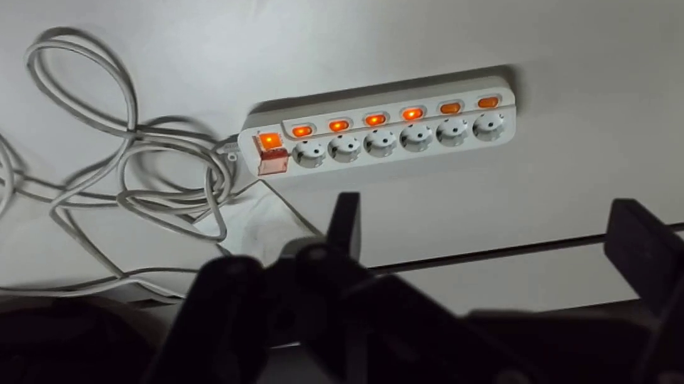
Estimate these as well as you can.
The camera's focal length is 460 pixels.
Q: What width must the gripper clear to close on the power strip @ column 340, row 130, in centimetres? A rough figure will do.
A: About 9 cm, judging by the image.
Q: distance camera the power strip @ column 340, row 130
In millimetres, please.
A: Estimated at 521 mm.
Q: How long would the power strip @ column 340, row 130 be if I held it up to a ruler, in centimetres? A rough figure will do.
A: That's around 31 cm.
